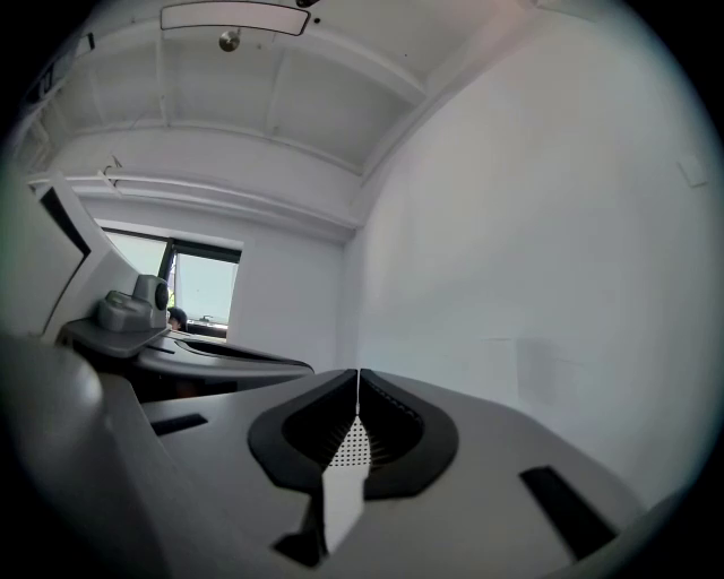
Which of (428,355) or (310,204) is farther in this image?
(310,204)

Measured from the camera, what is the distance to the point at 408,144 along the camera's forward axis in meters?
1.045

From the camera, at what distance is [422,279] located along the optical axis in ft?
2.707

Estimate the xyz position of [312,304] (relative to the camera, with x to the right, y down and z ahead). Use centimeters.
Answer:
(-49.1, 17.5, 165.7)

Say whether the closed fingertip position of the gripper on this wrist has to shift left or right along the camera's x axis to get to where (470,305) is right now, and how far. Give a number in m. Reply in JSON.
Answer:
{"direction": "right", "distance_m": 0.421}

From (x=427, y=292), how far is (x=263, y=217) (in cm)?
152.1

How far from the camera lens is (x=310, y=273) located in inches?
66.35

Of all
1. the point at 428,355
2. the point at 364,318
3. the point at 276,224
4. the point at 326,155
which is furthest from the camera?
the point at 326,155

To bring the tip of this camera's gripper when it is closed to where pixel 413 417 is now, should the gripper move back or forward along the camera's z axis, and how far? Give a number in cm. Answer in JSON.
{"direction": "back", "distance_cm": 4.3}

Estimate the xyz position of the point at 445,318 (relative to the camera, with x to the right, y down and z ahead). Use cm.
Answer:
(35.5, 13.3, 68.0)

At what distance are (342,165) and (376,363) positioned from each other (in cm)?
228.4

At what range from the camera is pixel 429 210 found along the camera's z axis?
32.72 inches

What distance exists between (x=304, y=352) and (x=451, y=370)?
136.1 centimetres

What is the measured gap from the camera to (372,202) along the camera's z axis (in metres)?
1.420

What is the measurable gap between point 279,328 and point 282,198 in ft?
3.724

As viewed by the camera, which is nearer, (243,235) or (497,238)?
(497,238)

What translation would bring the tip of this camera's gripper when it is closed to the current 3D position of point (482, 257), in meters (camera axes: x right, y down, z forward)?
(0.464, -0.167, 0.457)

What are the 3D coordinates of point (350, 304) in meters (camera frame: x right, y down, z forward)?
(-0.108, 0.158, 1.523)

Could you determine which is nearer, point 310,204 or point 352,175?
point 310,204

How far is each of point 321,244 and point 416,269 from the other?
3.971ft

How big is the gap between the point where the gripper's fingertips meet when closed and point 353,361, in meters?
1.335

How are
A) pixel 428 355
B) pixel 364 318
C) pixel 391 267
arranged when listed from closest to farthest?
pixel 428 355, pixel 391 267, pixel 364 318

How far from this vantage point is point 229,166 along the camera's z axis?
4.216ft

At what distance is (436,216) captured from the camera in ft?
2.588

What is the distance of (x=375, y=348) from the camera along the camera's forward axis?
109.7cm

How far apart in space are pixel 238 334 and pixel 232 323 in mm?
104

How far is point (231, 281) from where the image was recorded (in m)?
1.608
